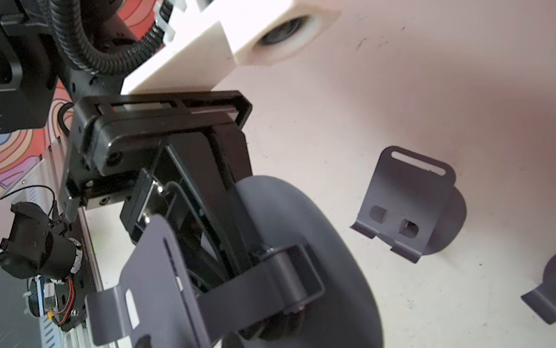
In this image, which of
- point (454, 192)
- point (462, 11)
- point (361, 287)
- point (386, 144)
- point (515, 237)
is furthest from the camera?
point (462, 11)

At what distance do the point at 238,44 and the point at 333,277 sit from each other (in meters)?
0.081

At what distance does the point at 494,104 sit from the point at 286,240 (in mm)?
375

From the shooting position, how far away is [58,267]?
0.470m

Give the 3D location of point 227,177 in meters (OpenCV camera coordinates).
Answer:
(-0.025, 0.001, 0.161)

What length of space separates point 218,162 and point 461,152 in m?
0.331

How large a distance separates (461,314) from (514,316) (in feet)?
0.117

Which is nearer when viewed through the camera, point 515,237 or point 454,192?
point 515,237

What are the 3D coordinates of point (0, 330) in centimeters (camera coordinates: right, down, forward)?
(-47.8, 25.8, 50.9)

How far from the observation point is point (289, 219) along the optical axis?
5.33 inches

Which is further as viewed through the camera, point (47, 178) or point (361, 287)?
point (47, 178)

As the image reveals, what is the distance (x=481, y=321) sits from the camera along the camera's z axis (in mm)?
353

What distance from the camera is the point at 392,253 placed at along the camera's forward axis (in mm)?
394

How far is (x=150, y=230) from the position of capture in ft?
0.395

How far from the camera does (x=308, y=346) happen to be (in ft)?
0.442

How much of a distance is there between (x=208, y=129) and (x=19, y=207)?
1.350 feet

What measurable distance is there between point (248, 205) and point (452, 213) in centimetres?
30.6

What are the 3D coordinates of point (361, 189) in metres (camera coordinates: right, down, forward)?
(0.088, 0.016, 0.432)

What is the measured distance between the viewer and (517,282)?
0.358m

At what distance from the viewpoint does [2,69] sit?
17.3 cm

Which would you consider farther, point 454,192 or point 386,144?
point 386,144

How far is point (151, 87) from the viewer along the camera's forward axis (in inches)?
5.98

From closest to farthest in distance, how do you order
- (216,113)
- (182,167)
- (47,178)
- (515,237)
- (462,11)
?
1. (182,167)
2. (216,113)
3. (515,237)
4. (462,11)
5. (47,178)
